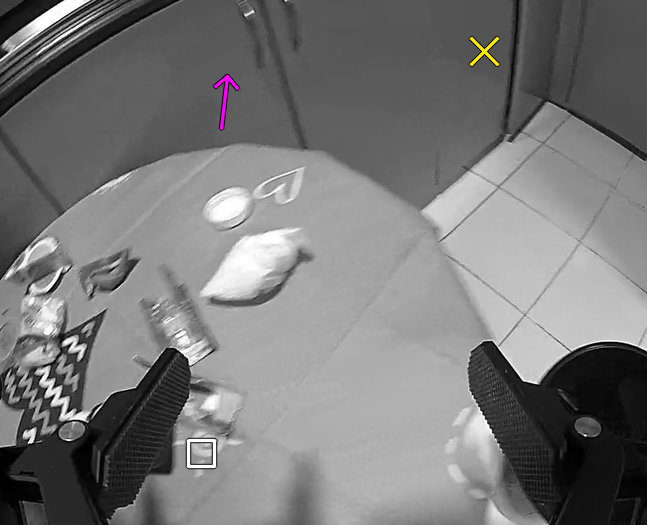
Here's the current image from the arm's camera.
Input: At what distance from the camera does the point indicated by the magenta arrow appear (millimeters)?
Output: 476
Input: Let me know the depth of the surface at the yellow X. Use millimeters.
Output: 807
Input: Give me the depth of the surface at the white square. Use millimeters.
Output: 227
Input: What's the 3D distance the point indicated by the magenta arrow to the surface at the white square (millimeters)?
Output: 453
